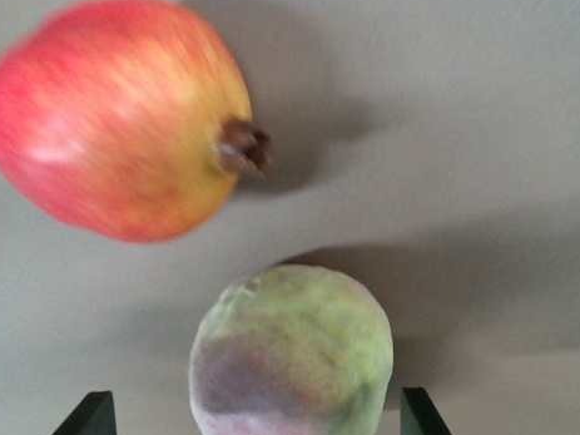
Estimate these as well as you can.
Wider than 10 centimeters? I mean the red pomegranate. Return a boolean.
False
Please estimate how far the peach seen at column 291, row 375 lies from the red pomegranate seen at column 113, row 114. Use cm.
About 8.8 centimeters apart.
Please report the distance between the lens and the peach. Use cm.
That's 14.5 centimeters.
